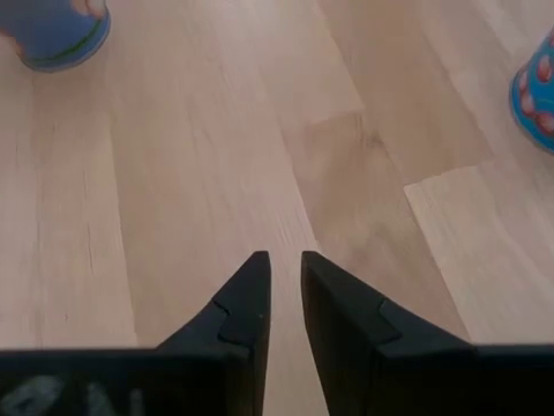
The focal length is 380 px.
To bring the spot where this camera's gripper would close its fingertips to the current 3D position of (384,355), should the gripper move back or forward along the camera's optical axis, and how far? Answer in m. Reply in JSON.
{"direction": "back", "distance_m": 0.053}

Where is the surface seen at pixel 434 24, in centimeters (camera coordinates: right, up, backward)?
(9.0, 10.4, -21.7)

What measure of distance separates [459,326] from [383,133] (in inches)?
3.81

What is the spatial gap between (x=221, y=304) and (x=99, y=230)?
0.476ft

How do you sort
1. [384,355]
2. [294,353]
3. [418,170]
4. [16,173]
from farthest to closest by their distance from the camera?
[16,173] → [418,170] → [294,353] → [384,355]

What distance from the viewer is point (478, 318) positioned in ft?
0.524

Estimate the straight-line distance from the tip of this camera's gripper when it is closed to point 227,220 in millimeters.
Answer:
82

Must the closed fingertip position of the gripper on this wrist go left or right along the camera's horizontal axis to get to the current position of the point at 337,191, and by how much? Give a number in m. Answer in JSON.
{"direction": "right", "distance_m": 0.025}

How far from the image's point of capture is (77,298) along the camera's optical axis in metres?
0.178

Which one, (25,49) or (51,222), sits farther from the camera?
(25,49)

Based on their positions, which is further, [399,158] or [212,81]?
[212,81]

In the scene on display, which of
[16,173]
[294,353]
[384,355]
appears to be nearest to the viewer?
[384,355]

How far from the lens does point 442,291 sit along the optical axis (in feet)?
0.541

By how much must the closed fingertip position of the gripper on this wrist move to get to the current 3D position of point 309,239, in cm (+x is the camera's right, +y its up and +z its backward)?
(1.1, 0.3, -6.9)

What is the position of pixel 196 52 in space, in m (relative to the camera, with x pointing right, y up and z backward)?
(-0.049, 0.095, -0.227)

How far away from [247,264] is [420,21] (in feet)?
0.645

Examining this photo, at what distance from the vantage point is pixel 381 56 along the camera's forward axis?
21.3 cm

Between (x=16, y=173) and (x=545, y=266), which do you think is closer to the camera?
(x=545, y=266)

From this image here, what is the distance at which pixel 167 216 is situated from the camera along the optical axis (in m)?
0.190

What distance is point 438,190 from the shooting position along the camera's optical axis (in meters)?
0.182

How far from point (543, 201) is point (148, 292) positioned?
18.7 cm

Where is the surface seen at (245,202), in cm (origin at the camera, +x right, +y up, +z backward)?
(-1.6, 0.3, -18.8)

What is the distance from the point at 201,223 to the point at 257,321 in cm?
12.7

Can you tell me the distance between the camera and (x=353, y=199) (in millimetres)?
184

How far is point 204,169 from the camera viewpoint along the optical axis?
19.7 cm

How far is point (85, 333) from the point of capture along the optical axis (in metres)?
0.172
